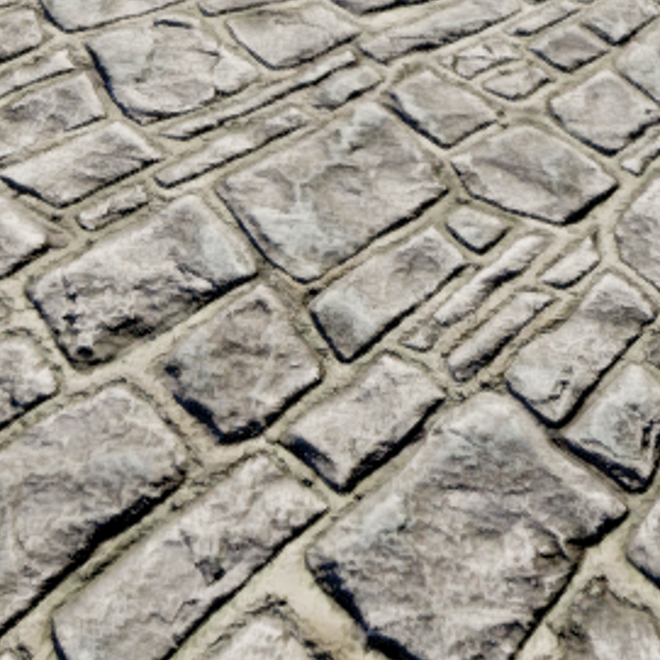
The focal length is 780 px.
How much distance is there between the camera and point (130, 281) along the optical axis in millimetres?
2558

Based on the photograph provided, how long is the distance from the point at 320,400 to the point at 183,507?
1.59 ft

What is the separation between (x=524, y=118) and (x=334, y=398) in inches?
64.1

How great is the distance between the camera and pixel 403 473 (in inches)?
90.4

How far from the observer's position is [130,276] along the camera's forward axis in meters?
2.57

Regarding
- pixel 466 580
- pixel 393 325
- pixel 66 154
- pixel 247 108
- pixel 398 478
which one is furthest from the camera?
pixel 247 108

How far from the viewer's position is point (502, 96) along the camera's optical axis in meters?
3.31

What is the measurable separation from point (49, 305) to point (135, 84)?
106 cm

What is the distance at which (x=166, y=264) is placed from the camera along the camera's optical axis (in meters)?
2.61

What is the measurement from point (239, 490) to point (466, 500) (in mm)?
637

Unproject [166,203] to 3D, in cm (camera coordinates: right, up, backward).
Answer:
(-55, 45, -275)

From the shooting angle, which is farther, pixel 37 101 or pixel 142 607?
pixel 37 101

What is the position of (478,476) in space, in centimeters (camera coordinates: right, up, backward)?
(45, -42, -232)

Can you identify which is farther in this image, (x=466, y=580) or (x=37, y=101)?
(x=37, y=101)

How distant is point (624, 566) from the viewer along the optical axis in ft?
7.25

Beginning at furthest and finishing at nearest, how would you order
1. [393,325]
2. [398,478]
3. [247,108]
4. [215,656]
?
[247,108] > [393,325] > [398,478] > [215,656]

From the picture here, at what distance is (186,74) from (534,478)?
2051 millimetres

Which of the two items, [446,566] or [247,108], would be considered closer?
[446,566]

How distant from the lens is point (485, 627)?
6.85 ft

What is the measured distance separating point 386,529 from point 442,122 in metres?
1.73

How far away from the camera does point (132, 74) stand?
309cm

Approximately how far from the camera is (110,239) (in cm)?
264

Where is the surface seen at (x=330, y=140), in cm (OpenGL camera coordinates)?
(1, 75, -302)
